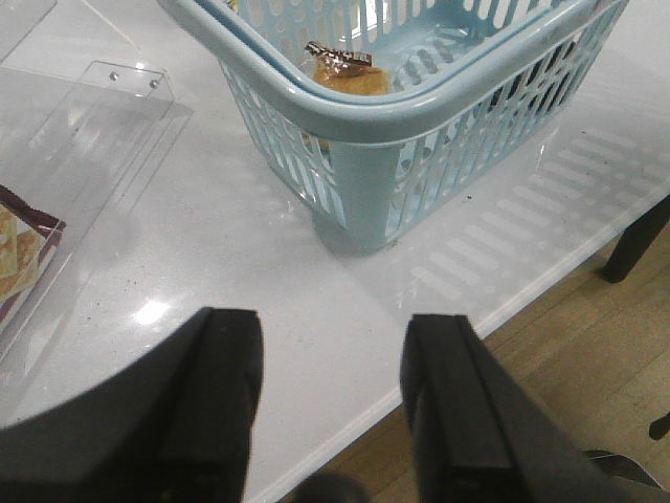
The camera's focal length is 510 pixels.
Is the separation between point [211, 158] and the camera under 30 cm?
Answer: Nope
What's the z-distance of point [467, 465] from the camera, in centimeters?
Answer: 7.2 cm.
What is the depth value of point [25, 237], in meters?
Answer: I'd say 0.380 m.
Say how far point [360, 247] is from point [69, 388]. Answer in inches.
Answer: Best guess: 9.0 in.
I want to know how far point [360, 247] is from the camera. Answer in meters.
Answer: Roughly 0.401 m.
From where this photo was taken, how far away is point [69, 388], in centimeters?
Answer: Roughly 35.8 cm from the viewpoint.
